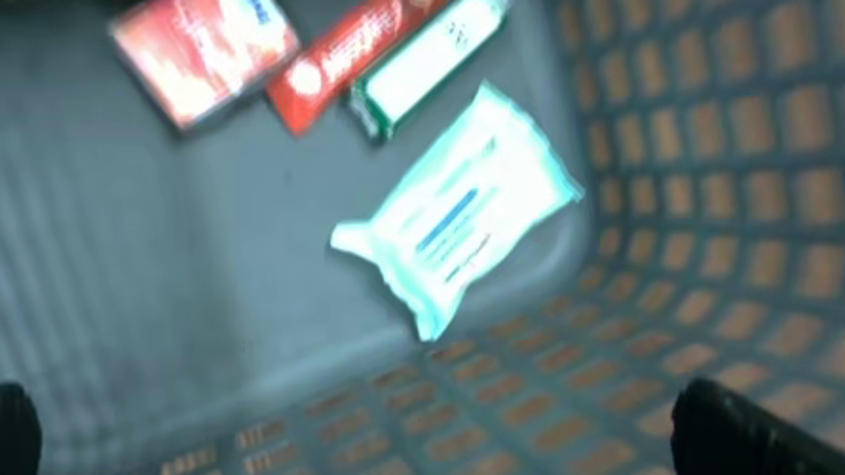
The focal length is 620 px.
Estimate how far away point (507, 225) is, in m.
0.334
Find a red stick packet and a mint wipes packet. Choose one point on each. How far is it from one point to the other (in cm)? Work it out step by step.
Red stick packet: pixel (380, 23), depth ≈ 32.7 cm
Mint wipes packet: pixel (485, 185), depth ≈ 33.5 cm
Difference in the image plane ≈ 10.3 cm
Depth difference = 33.5 - 32.7 = 0.8 cm
Total distance = √(difference in the image plane² + depth difference²) = √(10.3² + 0.8²) = 10.3 cm
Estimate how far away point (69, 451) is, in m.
0.294
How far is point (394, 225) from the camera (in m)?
0.328
